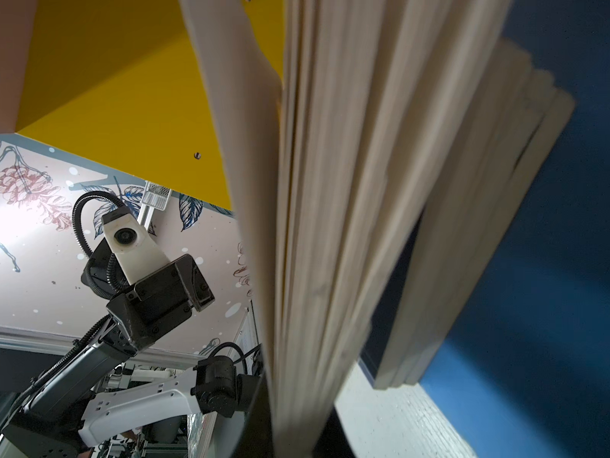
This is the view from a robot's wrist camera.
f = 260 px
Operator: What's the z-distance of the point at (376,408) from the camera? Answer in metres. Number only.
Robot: 0.312
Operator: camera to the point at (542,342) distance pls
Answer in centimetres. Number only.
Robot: 9.2
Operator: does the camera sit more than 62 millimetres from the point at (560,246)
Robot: Yes.
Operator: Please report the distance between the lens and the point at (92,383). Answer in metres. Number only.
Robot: 0.398
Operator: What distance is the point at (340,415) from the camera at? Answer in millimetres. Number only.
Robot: 359
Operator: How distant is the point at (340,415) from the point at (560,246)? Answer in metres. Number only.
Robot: 0.356
